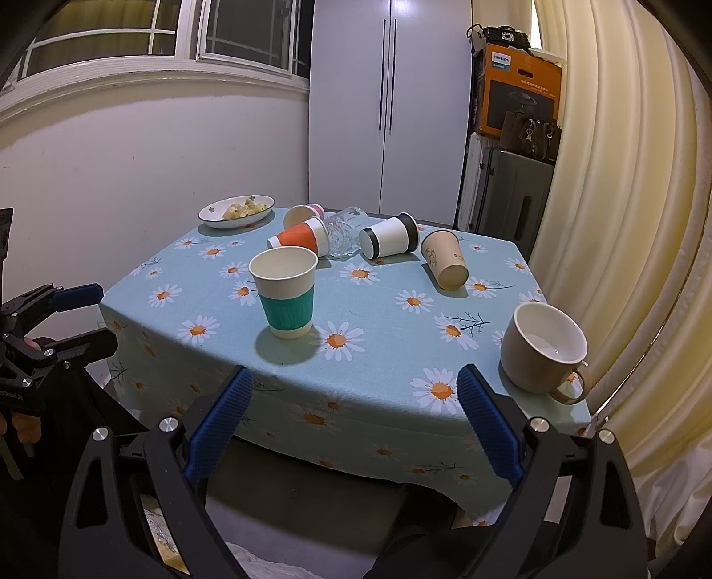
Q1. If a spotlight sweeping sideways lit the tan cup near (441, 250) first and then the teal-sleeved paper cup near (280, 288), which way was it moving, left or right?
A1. left

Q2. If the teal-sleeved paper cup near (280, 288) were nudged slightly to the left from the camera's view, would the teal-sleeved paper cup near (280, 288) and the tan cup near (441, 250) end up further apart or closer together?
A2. further apart

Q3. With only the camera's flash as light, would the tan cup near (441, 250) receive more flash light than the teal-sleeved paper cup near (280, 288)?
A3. no

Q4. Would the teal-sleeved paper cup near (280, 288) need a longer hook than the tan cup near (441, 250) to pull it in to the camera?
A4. no

